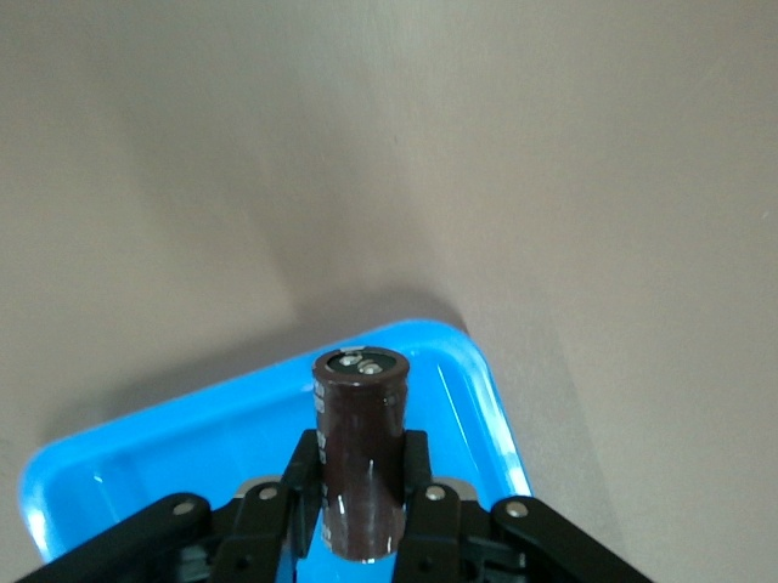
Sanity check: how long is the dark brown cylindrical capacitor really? Measured end to end, the dark brown cylindrical capacitor is approximately 6.5 centimeters.
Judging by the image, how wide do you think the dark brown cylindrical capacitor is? The dark brown cylindrical capacitor is approximately 2.5 centimeters in width.
